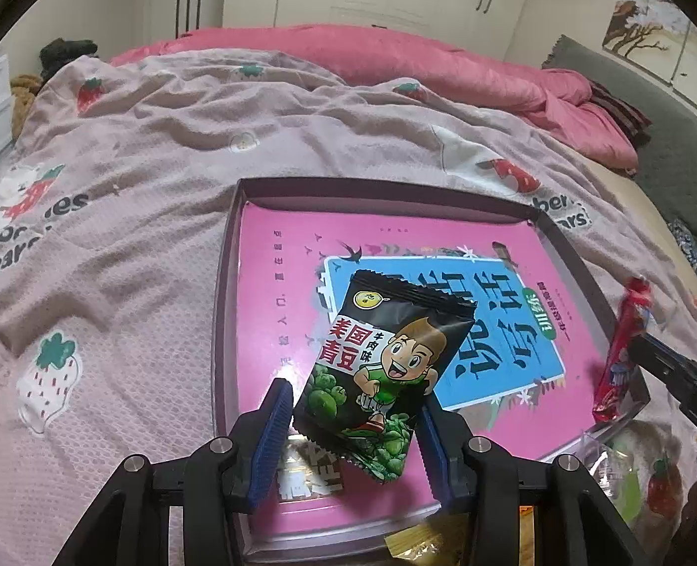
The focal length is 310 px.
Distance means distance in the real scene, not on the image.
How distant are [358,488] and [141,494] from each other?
0.101 meters

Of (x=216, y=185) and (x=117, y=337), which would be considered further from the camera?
(x=216, y=185)

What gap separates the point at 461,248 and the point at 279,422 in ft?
0.681

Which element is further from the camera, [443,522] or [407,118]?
[407,118]

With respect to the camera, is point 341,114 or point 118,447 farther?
point 341,114

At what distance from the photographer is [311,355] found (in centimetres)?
16.1

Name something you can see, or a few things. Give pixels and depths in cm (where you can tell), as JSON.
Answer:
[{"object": "pink duvet", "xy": [408, 62], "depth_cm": 51.6}, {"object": "red stick packet", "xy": [622, 349]}, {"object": "box", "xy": [225, 285], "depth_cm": 15.4}, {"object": "black green-pea packet", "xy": [385, 375], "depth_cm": 9.2}, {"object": "quilt", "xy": [135, 190], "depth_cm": 20.9}]

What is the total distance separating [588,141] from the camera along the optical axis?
2.454ft

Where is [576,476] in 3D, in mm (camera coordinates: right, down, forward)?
(58, 47, 49)

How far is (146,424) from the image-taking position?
0.376ft

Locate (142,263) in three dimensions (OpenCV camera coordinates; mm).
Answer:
(-133, -15, 167)

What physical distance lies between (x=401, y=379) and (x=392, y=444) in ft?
0.074

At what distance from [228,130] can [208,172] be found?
0.083 m

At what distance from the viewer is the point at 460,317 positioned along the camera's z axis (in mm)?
94

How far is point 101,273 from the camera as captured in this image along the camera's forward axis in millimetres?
153

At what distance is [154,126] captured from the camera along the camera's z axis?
0.247m

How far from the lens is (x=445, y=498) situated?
5.9 centimetres

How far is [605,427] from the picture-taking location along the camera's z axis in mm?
144
